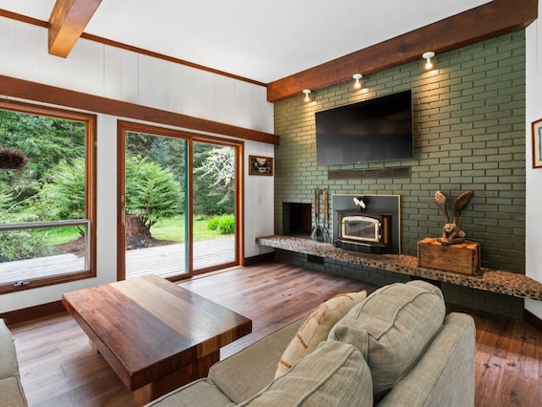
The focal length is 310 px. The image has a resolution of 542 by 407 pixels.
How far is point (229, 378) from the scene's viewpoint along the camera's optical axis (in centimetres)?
129

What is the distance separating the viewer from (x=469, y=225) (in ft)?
10.2

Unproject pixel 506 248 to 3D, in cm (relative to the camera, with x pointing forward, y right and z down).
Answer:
(290, 230, 44)

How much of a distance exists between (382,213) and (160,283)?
105 inches

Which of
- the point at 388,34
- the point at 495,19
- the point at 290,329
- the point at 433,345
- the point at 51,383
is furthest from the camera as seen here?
the point at 388,34

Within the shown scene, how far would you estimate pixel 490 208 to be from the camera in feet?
9.77

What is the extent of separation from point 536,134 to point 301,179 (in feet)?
9.61

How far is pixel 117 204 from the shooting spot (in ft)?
11.9

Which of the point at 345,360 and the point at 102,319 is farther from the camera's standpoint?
the point at 102,319

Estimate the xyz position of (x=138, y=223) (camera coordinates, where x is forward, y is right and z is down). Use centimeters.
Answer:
(387, -164, 24)

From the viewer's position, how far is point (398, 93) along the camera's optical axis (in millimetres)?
3456

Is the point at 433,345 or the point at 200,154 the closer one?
the point at 433,345

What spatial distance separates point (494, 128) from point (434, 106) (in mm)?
667

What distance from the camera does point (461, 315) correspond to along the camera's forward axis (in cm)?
122

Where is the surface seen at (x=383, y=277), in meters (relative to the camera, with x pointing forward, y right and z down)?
(3.84, 1.43, 0.94)

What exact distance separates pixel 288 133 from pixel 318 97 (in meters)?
0.76

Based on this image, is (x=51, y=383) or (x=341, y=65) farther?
(x=341, y=65)

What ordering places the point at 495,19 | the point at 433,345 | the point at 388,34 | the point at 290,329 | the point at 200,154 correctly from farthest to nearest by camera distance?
the point at 200,154, the point at 388,34, the point at 495,19, the point at 290,329, the point at 433,345

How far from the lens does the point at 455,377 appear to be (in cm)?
99

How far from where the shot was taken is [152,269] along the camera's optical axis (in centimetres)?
399

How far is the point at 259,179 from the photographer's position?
199 inches

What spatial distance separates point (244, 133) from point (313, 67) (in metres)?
1.38

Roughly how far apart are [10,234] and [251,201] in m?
2.91
